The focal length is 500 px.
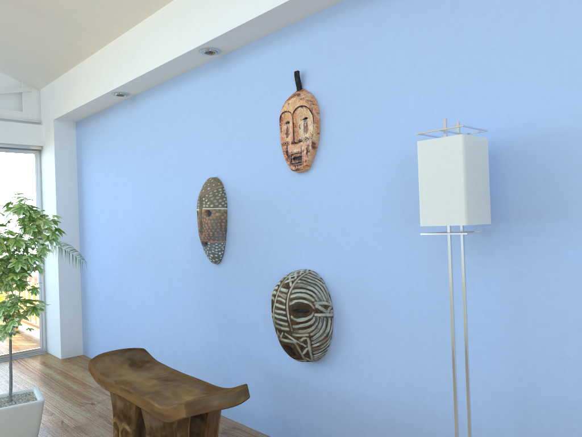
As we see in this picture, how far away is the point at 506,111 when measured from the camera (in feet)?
5.91

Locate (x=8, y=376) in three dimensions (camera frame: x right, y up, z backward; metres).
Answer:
(-2.31, -1.29, -4.12)

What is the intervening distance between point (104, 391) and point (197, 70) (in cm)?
238

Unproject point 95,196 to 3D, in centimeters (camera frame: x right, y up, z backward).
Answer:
(-173, 19, -447)

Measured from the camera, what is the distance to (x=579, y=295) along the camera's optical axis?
164 centimetres

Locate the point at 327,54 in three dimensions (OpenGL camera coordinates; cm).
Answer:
(18, 78, -242)

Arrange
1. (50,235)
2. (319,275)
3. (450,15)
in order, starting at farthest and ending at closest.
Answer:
(50,235), (319,275), (450,15)

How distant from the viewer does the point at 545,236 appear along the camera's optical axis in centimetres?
171

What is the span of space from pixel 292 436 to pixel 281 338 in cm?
59

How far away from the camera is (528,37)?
1.74 meters

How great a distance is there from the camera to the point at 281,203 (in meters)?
2.68

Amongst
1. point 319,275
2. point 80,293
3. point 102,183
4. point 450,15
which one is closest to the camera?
point 450,15

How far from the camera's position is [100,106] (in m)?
4.19

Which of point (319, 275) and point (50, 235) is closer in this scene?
point (319, 275)

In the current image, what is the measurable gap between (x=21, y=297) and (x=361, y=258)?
206 centimetres

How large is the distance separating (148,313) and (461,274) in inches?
102

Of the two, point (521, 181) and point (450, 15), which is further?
point (450, 15)

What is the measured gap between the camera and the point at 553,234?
5.55 ft

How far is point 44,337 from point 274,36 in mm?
3846

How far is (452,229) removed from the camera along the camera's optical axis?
196 cm

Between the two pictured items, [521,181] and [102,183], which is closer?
[521,181]

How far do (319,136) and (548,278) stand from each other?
122 centimetres

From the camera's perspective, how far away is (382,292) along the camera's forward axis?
221 centimetres
